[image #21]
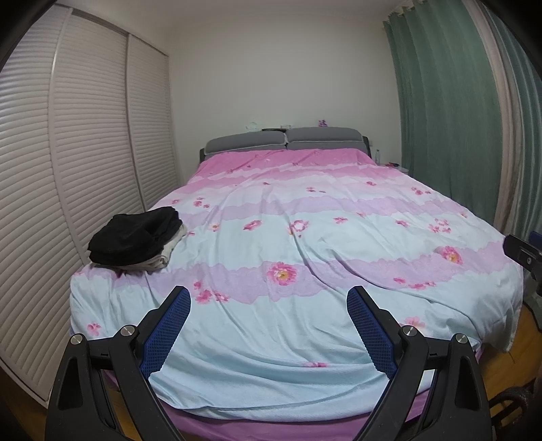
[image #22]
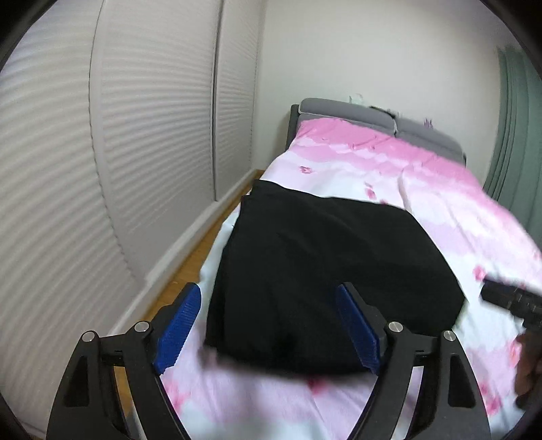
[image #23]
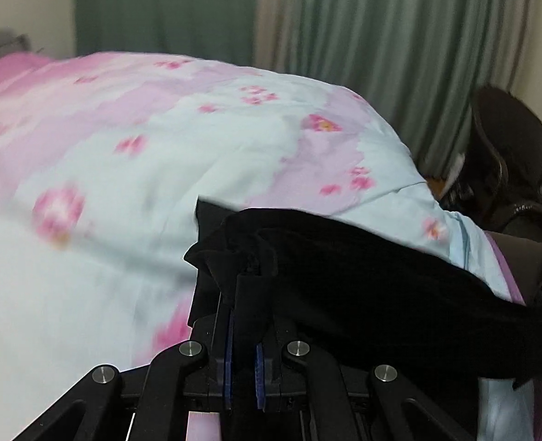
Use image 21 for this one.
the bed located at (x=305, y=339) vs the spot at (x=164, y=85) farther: spot at (x=164, y=85)
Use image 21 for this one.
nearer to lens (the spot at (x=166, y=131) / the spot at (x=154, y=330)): spot at (x=154, y=330)
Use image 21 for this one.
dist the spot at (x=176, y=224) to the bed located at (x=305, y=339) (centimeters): 56.4
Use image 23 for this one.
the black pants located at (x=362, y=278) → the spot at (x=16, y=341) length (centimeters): 24.8
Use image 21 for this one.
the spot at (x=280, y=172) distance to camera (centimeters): 131.8
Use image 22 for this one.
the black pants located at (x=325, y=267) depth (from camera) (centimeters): 20.6
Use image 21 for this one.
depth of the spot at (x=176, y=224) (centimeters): 67.9
